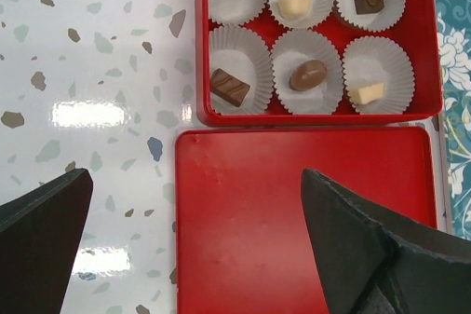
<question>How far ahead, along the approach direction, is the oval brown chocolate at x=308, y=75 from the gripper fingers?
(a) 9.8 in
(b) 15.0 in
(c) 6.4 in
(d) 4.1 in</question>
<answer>c</answer>
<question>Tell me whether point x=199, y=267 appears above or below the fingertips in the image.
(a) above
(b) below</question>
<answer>b</answer>
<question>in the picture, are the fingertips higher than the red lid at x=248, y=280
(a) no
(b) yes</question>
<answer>b</answer>
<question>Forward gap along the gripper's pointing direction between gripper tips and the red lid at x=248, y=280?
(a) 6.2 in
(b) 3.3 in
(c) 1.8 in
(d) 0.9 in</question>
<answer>d</answer>
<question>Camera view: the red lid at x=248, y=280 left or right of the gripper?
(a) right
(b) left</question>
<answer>a</answer>
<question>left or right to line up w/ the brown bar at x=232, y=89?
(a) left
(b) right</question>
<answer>b</answer>
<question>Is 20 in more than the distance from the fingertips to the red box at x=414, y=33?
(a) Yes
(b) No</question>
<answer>a</answer>
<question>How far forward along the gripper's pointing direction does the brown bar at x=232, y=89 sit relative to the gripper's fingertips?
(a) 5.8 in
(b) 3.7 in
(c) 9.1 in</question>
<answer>a</answer>
